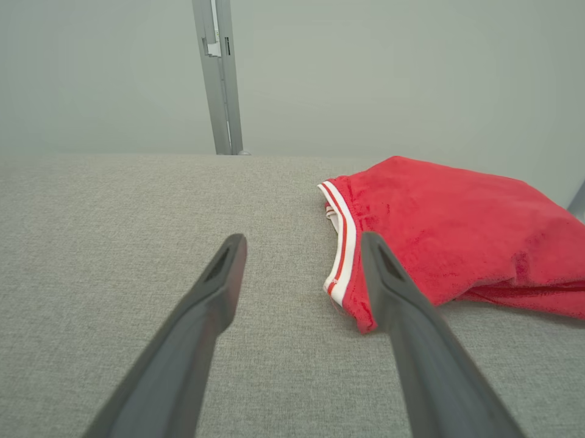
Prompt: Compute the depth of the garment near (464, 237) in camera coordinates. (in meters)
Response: 0.230

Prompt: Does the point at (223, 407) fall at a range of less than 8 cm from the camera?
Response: No.

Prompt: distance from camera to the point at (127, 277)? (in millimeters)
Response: 247

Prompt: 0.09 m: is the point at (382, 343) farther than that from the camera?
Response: Yes.

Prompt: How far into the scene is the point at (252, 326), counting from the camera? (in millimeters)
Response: 218

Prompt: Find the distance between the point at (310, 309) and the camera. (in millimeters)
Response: 230

